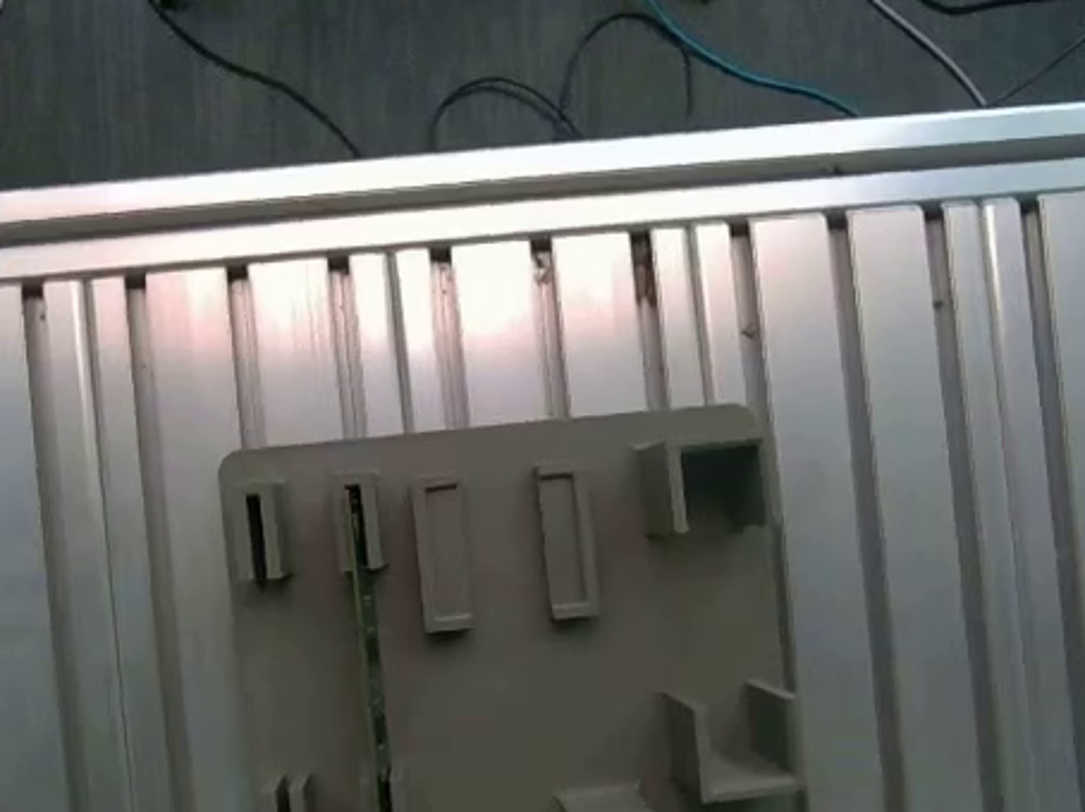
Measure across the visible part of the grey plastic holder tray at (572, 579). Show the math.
Physical size ≈ 20.4 cm
Edges: (251, 730), (781, 682)
Apparent size = √((781 − 251)² + (730 − 682)²) = 532 px
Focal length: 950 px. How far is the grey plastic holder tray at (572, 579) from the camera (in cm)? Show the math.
Depth = focal length × physical size / apparent size = 950 × 20.4 / 532 = 36.4 cm
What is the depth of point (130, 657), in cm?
36.5
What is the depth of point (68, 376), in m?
0.367
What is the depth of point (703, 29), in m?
1.250
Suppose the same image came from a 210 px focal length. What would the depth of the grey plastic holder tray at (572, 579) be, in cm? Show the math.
Depth = focal length × physical size / apparent size = 210 × 20.4 / 532 = 8.1 cm
